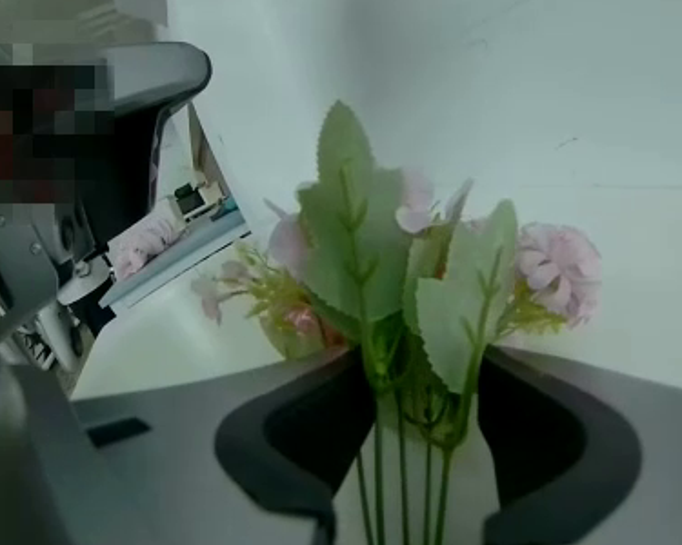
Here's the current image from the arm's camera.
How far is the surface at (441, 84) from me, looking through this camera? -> The surface at (441, 84) has a depth from the camera of 259 mm.
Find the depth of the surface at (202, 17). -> In this image, the depth of the surface at (202, 17) is roughly 454 mm.
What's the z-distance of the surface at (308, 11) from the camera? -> The estimated depth of the surface at (308, 11) from the camera is 373 mm.
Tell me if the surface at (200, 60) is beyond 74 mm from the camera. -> yes
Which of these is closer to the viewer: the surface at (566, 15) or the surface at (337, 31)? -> Of the surface at (566, 15) and the surface at (337, 31), the shallower in depth is the surface at (566, 15).
